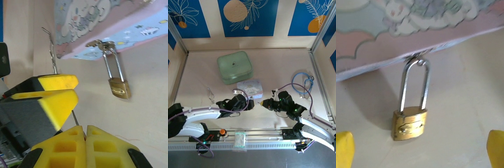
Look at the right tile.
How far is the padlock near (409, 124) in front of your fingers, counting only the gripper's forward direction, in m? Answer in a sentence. Only counting the approach direction, the padlock near (409, 124) is forward of the fingertip plane by 0.043 metres.
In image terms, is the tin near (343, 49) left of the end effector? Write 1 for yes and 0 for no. 1
